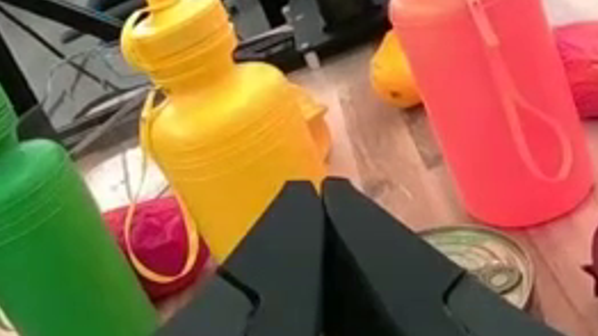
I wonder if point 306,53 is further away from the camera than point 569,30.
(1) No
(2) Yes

(2) Yes

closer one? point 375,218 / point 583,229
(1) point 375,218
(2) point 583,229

(1) point 375,218

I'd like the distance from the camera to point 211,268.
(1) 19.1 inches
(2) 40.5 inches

(1) 19.1 inches

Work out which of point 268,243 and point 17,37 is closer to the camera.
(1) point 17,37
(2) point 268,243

(2) point 268,243

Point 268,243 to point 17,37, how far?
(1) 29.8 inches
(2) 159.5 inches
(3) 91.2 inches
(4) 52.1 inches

(1) 29.8 inches

